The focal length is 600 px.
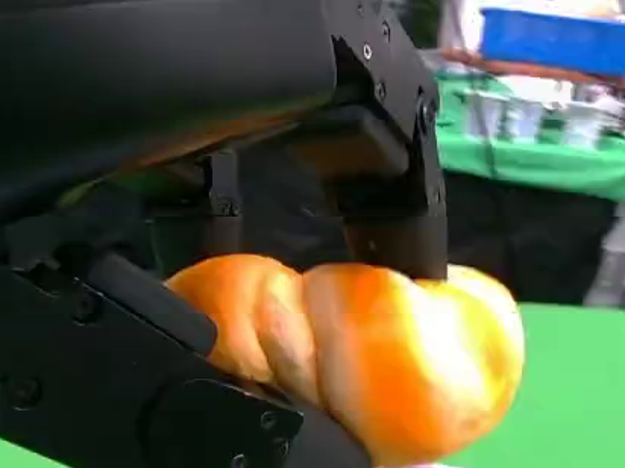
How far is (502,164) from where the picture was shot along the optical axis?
0.83m

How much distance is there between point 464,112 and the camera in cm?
84.0

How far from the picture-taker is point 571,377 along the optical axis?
0.43 meters

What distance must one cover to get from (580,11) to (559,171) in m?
0.30

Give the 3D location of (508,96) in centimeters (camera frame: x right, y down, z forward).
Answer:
(27.9, -19.6, 84.5)

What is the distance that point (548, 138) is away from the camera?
87.9cm

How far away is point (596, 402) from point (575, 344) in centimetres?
8.5

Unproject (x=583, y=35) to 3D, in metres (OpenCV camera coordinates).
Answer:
(0.404, -0.298, 0.883)

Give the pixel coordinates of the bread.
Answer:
(386, 358)

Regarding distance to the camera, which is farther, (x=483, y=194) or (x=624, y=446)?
(x=483, y=194)

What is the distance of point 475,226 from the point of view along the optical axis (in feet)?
2.89

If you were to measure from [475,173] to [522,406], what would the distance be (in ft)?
1.67

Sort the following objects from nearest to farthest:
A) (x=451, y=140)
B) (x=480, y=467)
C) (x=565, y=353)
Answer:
(x=480, y=467) < (x=565, y=353) < (x=451, y=140)

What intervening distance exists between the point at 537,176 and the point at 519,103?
0.11 metres

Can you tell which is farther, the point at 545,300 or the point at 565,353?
the point at 545,300

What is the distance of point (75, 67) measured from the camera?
6.3cm

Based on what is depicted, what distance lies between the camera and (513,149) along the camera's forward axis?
823 mm

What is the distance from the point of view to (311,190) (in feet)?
2.96
